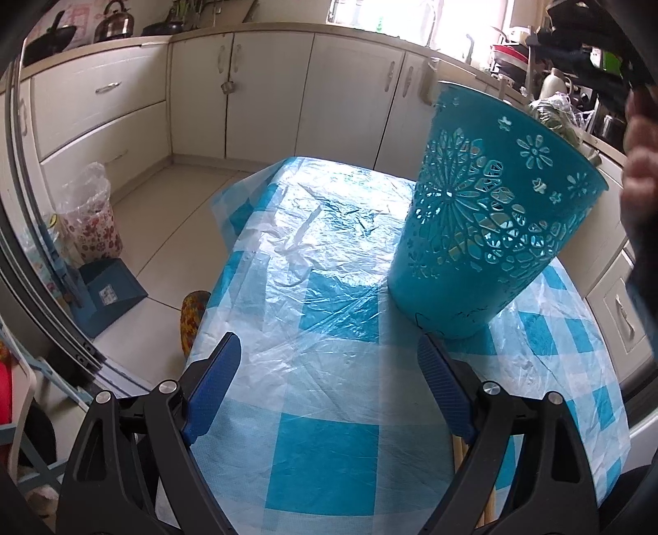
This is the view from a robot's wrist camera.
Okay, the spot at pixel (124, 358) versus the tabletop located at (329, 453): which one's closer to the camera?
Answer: The tabletop located at (329, 453).
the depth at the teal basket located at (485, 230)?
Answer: 11.4 centimeters.
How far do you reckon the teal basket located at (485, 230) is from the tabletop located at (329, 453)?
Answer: 14.5 centimeters.
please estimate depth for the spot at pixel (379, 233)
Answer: 26.1 centimeters.
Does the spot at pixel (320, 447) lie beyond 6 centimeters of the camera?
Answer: Yes.
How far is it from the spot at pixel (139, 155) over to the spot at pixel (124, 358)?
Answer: 98.2 centimeters.
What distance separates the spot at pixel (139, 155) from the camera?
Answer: 89.9 centimeters.
